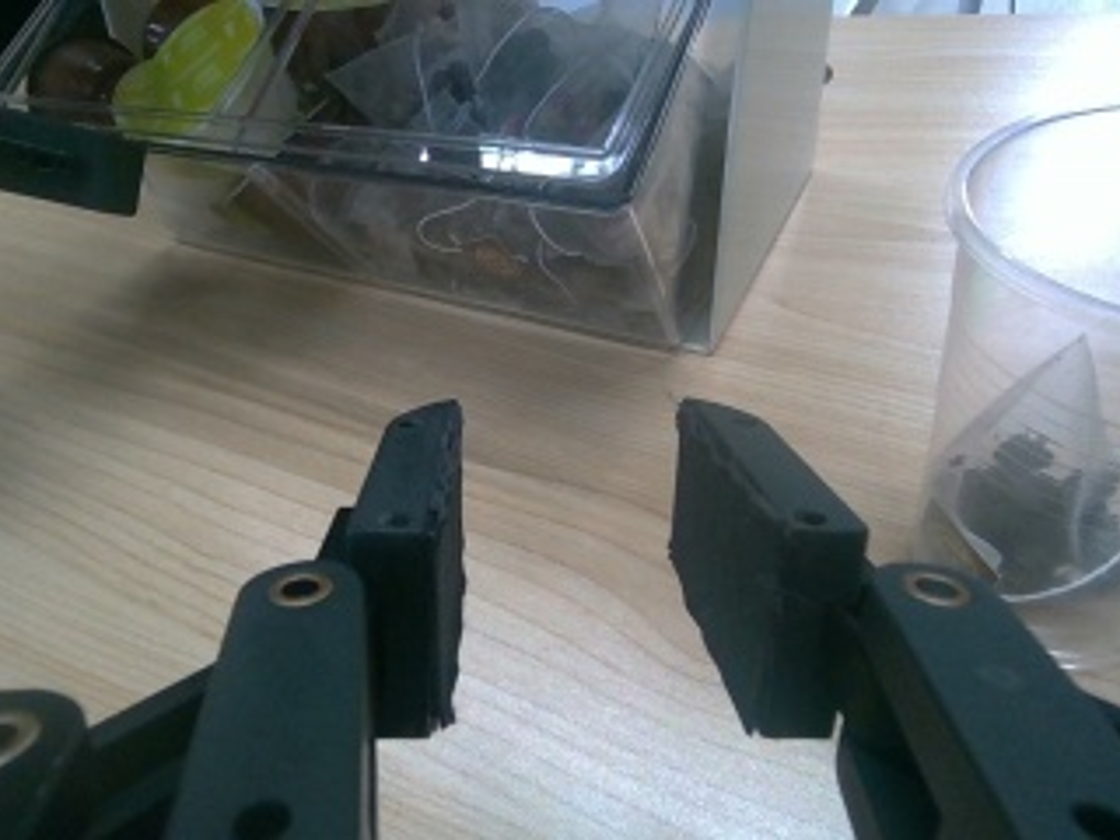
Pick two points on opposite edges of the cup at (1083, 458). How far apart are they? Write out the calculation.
Actual size ≈ 11.0 cm
Endpoints: (1083, 110), (1083, 666)
Size in the image = 666 − 110 = 556 px
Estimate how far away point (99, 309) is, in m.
0.326
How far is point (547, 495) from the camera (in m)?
0.213
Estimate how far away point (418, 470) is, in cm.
8.6
